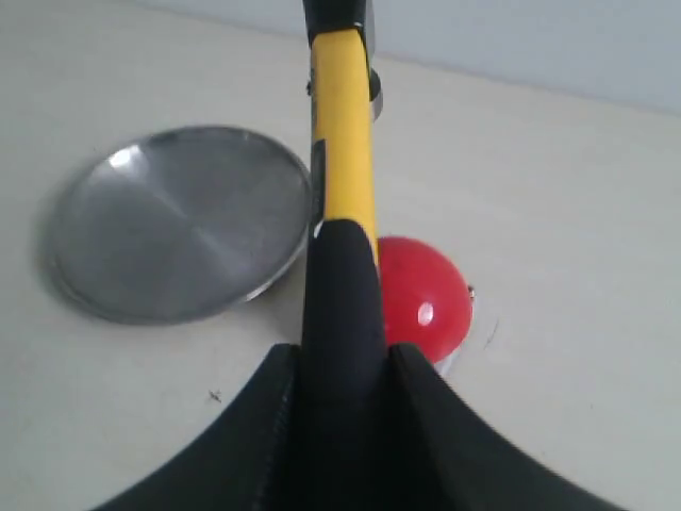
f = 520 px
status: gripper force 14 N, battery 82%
[request] Estimate the camera's range to the hammer at (343, 181). (in mm)
[reply] 123
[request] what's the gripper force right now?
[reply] 14 N
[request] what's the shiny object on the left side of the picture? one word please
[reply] plate
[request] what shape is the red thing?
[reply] it's rounded, like a dome or ball.
[request] what's the real distance the point at (360, 292) to the red button at (426, 303)
(in mm)
[reply] 195
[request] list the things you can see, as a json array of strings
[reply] ["silver metal plate", "yellow and black tool", "red rounded object", "black gripper fingers", "pale tabletop"]
